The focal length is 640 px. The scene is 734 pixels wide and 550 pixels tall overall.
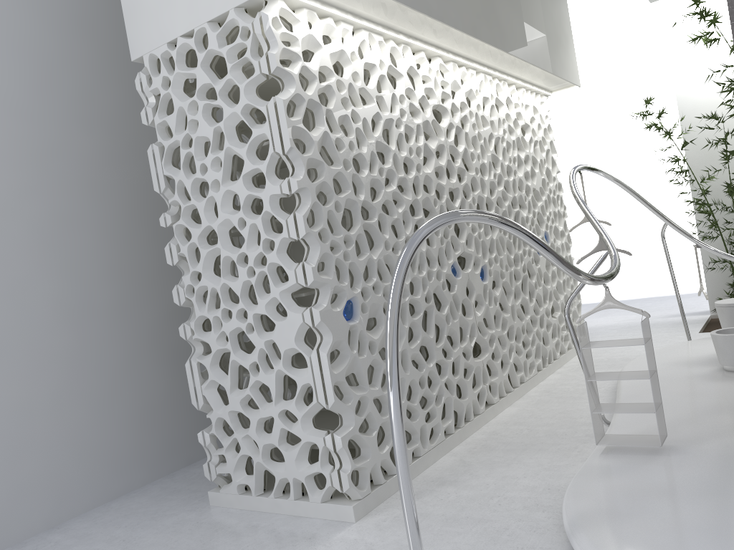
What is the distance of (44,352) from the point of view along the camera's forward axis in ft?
15.2

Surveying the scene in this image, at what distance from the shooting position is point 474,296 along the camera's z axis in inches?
212

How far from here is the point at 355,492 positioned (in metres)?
3.75

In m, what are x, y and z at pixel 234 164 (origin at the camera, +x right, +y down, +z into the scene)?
(-0.85, -0.71, 4.07)

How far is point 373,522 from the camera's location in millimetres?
3670

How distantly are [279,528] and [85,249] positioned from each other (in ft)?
8.79

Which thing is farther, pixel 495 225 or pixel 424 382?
pixel 424 382

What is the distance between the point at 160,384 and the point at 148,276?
93cm

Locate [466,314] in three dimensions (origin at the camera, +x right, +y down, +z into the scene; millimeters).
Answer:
(837, 327, 5323)

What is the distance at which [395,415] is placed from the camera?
2.68 metres

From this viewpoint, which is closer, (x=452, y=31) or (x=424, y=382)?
(x=424, y=382)

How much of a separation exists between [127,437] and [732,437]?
428 cm

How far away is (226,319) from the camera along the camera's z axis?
4.15 meters

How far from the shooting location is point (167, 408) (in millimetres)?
5423

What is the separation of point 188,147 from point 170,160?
0.20 m

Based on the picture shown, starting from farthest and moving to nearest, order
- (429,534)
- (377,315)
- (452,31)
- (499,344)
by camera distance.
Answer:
(499,344)
(452,31)
(377,315)
(429,534)

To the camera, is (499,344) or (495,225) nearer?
(495,225)

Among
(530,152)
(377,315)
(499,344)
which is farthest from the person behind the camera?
(530,152)

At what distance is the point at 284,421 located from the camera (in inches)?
156

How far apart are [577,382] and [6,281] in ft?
16.2

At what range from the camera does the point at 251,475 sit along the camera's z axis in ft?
13.8

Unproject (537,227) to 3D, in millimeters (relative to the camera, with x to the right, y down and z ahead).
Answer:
(1864, -520, 6930)

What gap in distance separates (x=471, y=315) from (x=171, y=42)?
307 centimetres
